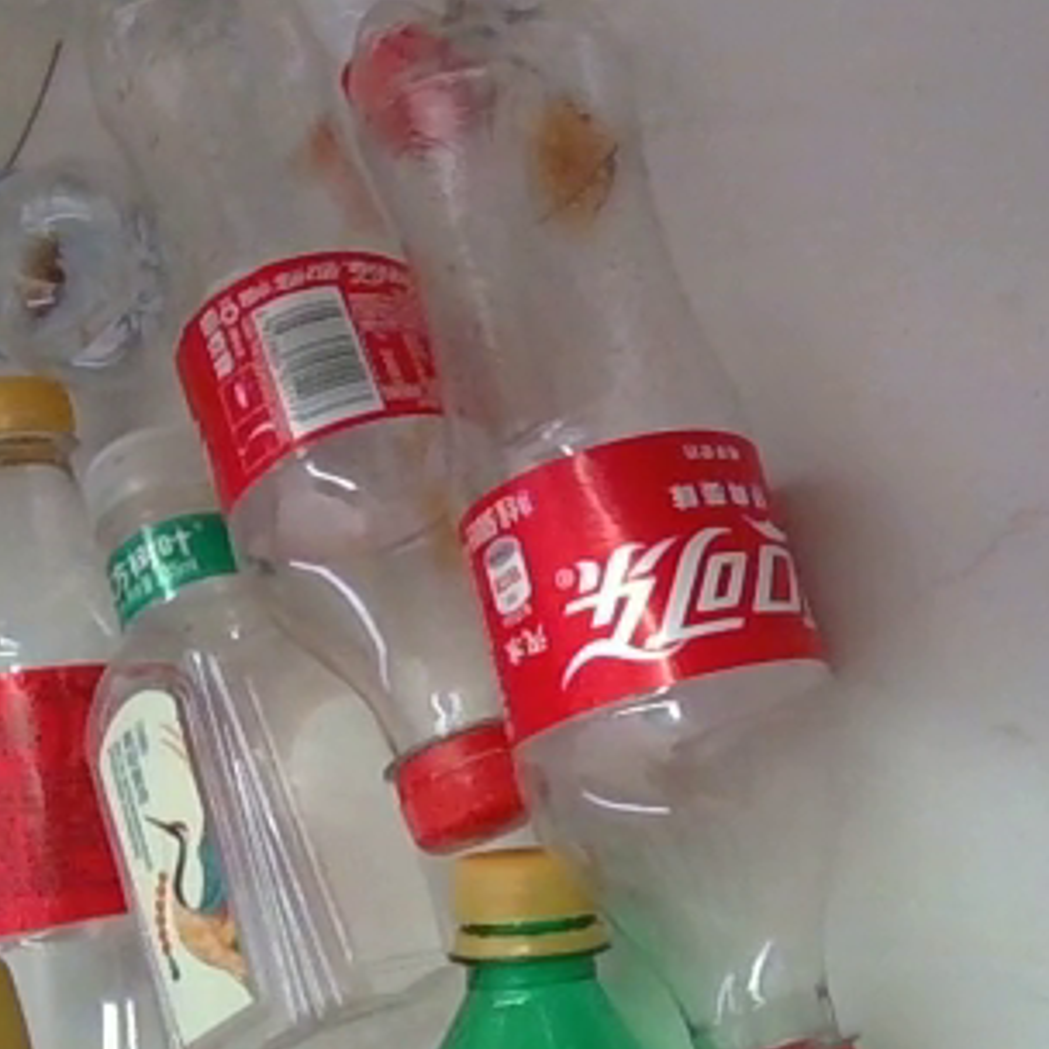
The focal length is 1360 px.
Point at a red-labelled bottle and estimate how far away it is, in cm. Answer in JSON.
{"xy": [660, 653], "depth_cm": 22.9}
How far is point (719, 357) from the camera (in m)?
0.296
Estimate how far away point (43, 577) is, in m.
0.358
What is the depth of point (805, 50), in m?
0.290
